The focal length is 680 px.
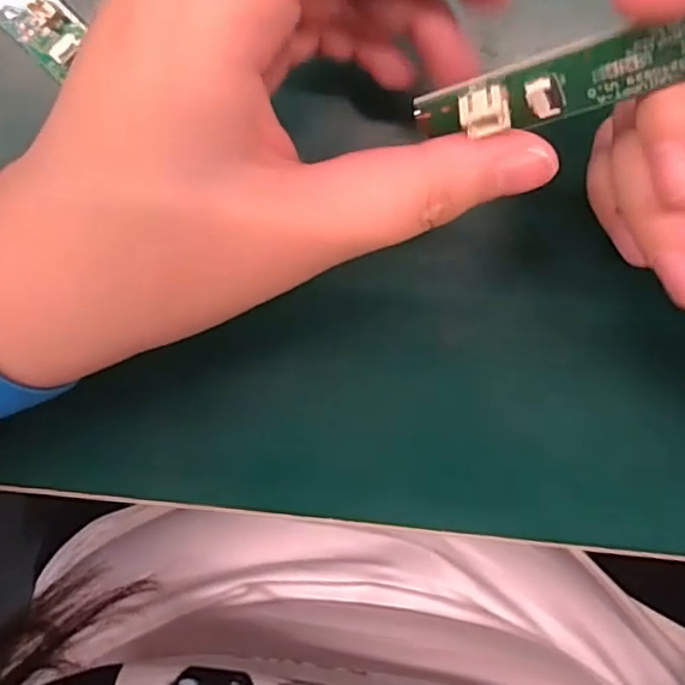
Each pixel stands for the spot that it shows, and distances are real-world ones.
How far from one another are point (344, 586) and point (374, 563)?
0.052 feet

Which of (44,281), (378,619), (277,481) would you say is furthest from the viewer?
(378,619)

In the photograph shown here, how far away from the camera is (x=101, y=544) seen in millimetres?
371

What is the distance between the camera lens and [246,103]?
0.379ft

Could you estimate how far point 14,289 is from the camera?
140mm

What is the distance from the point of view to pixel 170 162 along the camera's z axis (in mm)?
117

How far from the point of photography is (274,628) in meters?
0.266

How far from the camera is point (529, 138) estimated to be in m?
0.127

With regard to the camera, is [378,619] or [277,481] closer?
[277,481]

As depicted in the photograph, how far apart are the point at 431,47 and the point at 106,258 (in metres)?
0.088

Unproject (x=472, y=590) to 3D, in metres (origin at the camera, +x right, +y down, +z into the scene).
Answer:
(0.057, 0.105, 0.304)

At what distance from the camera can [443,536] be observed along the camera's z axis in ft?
1.030

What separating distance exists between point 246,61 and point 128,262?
4.6cm

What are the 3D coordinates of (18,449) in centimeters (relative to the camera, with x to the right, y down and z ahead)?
(-9.3, 2.9, 20.8)

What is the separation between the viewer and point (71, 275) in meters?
0.138

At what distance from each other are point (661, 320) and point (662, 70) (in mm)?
111

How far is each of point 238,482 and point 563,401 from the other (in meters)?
0.110

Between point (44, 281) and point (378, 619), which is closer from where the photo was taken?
point (44, 281)

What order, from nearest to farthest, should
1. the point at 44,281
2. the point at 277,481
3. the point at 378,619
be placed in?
the point at 44,281, the point at 277,481, the point at 378,619

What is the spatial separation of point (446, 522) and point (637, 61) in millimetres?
166

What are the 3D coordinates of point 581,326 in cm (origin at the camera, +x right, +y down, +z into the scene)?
(7.8, -0.6, 21.7)

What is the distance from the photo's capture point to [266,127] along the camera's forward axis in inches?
4.86
